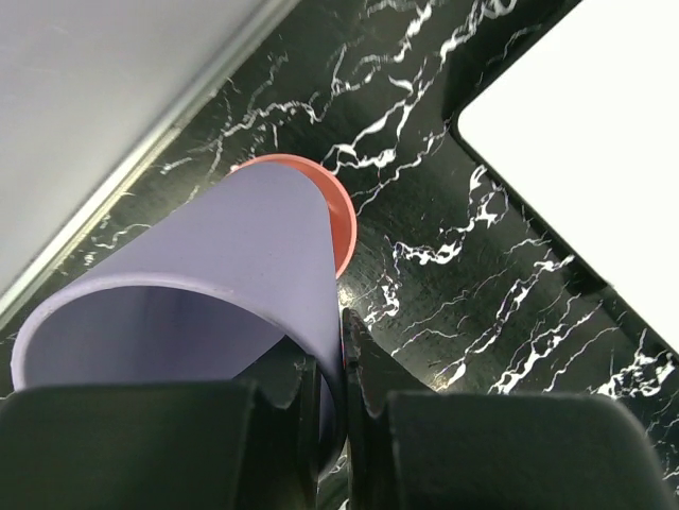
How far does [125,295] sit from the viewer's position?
0.425ft

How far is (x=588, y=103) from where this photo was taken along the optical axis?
29.0cm

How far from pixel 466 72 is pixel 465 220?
12.9 cm

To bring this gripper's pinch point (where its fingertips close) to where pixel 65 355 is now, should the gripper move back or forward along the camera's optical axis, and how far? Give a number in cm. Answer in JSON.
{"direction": "back", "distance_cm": 4.3}

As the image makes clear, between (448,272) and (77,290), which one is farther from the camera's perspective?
(448,272)

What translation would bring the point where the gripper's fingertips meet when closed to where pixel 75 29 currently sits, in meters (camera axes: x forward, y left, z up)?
(0.040, 0.121, 0.126)

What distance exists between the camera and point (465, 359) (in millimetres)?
413

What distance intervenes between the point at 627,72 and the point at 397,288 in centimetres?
23.5

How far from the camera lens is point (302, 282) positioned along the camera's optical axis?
108 millimetres

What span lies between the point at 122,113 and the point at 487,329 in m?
0.366

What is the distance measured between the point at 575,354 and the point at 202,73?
44.6 centimetres

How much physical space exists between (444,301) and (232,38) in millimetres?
294

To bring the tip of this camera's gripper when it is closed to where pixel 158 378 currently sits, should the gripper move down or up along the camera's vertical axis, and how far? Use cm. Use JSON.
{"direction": "down", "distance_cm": 2.0}

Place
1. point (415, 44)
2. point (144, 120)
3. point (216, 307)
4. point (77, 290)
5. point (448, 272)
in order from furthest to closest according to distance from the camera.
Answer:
point (448, 272), point (415, 44), point (144, 120), point (216, 307), point (77, 290)

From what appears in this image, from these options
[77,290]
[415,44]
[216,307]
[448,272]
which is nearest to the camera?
[77,290]

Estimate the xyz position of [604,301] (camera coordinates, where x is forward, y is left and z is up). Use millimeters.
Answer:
(419, -269, -43)

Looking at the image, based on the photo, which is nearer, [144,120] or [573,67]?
[573,67]

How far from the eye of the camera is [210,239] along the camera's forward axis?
0.103 metres

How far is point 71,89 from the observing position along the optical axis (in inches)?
8.74

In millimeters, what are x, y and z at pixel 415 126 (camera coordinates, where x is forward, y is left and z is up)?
(363, -65, 116)

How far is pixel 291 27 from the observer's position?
13.23 inches

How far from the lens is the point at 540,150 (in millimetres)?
332

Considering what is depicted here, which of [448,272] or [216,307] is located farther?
[448,272]

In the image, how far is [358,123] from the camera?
35.7 cm

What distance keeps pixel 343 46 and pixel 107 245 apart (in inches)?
10.29

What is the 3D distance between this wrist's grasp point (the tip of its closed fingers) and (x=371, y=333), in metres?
0.254

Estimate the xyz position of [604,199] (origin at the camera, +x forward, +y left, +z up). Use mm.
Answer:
(333, -214, 48)
